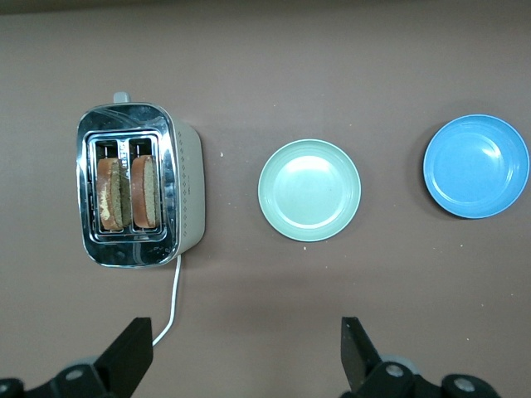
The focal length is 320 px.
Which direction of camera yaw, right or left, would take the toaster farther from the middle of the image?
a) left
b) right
b
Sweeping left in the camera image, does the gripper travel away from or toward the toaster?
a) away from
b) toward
b
